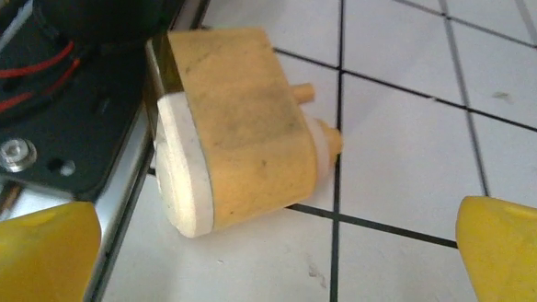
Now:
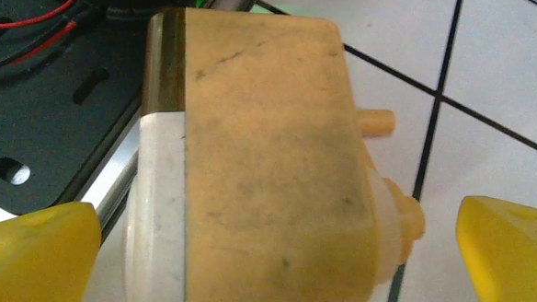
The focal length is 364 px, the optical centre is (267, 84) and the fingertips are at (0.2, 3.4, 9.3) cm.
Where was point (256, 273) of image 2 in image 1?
[248, 171]
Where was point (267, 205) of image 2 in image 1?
[246, 134]
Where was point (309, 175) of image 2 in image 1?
[266, 114]
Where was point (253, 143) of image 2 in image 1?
[229, 102]
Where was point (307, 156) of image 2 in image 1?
[263, 105]
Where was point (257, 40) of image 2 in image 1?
[217, 45]
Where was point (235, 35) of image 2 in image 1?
[203, 44]
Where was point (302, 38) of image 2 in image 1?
[243, 39]
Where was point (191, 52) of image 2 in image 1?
[178, 57]
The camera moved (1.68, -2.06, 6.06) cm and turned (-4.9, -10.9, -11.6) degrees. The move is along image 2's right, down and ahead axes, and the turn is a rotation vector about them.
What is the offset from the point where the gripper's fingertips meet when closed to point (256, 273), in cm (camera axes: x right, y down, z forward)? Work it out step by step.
Match in image 1: (248, 171)
Lens distortion: small
With the camera's turn undone = (248, 171) rotated by (4.9, 10.9, 11.6) degrees = (303, 141)
Parallax in y = 141 - 273 = -132 px
Pixels from centre = 141 - 84 = 57 px
Depth = (focal length * move down - pixels from centre * move ahead) / parallax = (364 * (-2.06) - 57 * 6.06) / (-132) = (-749.84 - 345.42) / (-132) = -1095.26 / (-132) = 8.3 cm
Right of the camera = (x - centre x) * depth / focal length = (256 - 267) * 8.3 / 364 = -0.3 cm
Down from the camera = (y - centre y) * depth / focal length = (273 - 84) * 8.3 / 364 = 4.3 cm
Offset = (right, down, depth) - fingertips = (-0.3, 4.3, 8.3) - (0.2, 3.4, 9.3) = (-0.5, 0.9, -1.0) cm
If I closed now, would that point be between the fingertips? yes
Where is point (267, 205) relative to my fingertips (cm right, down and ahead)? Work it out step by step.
Match in image 1: (246, 134)
Lens distortion: small
With the camera's turn undone = (246, 134) rotated by (4.9, 10.9, 11.6) degrees = (309, 105)
Parallax in y = 105 - 205 = -100 px
Pixels from centre = 105 - 84 = 21 px
Depth = (focal length * move down - pixels from centre * move ahead) / parallax = (364 * (-2.06) - 21 * 6.06) / (-100) = (-749.84 - 127.26) / (-100) = -877.1 / (-100) = 8.8 cm
Right of the camera = (x - centre x) * depth / focal length = (267 - 267) * 8.8 / 364 = 0.0 cm
Down from the camera = (y - centre y) * depth / focal length = (205 - 84) * 8.8 / 364 = 2.9 cm
Offset = (right, down, depth) - fingertips = (0.0, 2.9, 8.8) - (0.2, 3.4, 9.3) = (-0.2, -0.5, -0.5) cm
If I closed now, would that point be between the fingertips? yes
